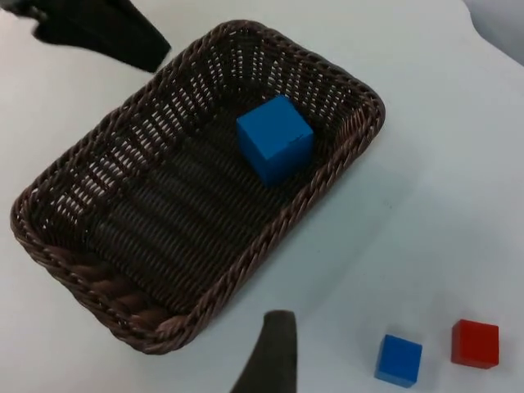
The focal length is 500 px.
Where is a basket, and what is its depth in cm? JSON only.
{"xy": [73, 254], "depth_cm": 41.2}
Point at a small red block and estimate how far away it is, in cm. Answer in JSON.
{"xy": [475, 344], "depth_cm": 38.5}
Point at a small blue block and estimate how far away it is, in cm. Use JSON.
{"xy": [399, 359], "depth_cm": 38.0}
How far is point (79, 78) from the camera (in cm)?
54.5
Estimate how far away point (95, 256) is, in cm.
43.8
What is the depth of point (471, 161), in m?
0.49
